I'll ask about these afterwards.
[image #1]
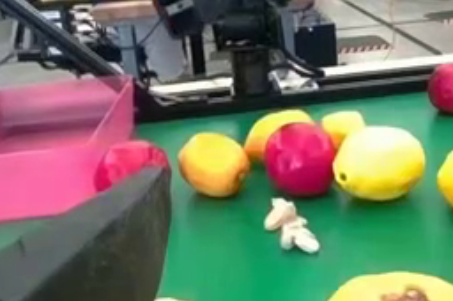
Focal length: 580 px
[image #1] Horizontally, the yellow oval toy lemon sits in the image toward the right.
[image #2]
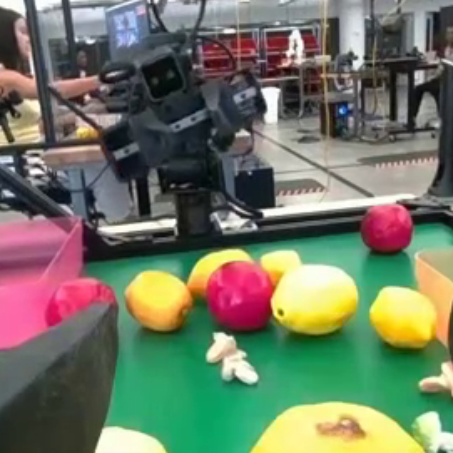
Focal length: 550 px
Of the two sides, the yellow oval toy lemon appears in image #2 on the right.
